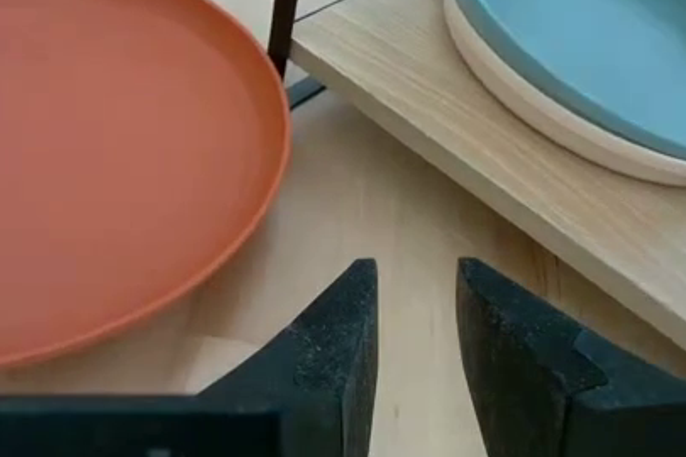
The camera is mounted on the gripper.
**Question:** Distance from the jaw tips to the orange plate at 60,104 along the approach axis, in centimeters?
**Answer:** Something like 12.2 cm.

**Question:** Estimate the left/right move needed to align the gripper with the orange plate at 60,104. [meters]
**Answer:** My estimate is 0.137 m to the left.

